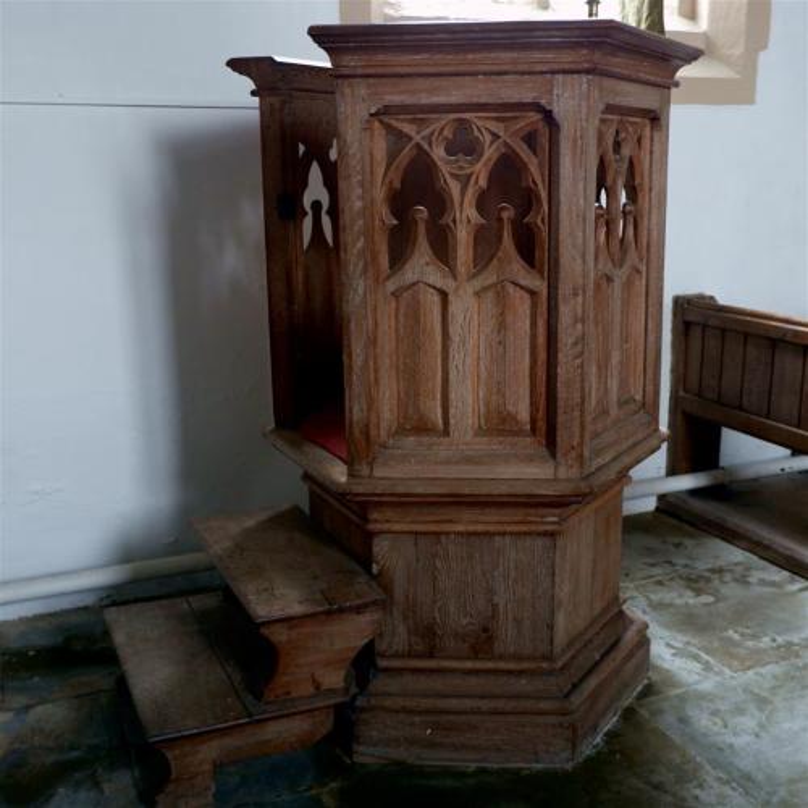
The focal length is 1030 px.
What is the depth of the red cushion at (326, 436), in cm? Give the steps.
Endpoints: (336, 405), (337, 458)
Real size ≈ 13.2 cm
Apparent size = √((337 − 336)² + (458 − 405)²) = 53 px
Distance = focal length × real size / apparent size = 1030 × 13.2 / 53 = 256.5 cm
